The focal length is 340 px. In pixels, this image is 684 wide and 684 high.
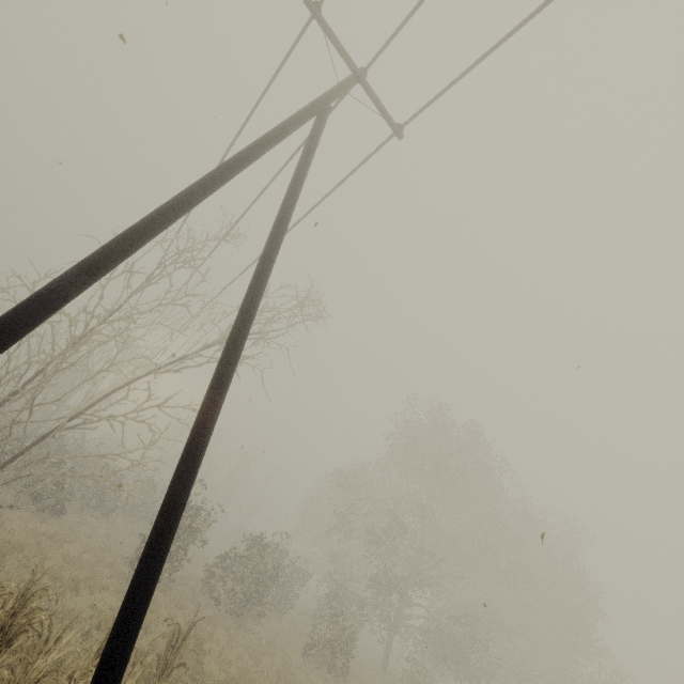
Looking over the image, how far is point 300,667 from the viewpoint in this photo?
1479 centimetres

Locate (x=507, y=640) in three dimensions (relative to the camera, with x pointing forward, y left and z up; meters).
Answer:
(21.66, -10.46, -18.92)

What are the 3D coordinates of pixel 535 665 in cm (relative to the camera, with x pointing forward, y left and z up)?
(2330, -1321, -2202)

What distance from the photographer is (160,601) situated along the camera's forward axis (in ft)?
42.5

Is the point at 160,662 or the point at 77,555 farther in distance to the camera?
the point at 77,555

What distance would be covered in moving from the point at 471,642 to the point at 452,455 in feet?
34.4

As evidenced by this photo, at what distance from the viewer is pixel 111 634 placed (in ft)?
10.8

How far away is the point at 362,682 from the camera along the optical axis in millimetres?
16469

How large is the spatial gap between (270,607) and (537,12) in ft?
95.5

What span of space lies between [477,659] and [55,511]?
22269mm

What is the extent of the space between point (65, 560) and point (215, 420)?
42.9ft

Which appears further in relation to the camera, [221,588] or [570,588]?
[570,588]

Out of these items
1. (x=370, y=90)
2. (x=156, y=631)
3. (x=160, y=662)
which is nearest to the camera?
(x=370, y=90)

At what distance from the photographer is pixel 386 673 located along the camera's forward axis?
21156mm

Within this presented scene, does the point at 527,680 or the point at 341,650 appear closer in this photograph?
the point at 341,650

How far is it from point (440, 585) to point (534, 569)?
8.28 m

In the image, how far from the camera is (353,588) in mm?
20938

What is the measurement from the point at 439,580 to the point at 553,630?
33.0 feet

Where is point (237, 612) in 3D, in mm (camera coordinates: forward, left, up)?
(16406, 4999, -12997)

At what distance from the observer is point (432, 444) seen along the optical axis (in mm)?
27984

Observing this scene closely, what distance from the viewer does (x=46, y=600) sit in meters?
9.02

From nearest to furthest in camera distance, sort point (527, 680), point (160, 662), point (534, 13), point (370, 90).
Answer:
point (534, 13), point (370, 90), point (160, 662), point (527, 680)

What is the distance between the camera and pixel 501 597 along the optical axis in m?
24.0
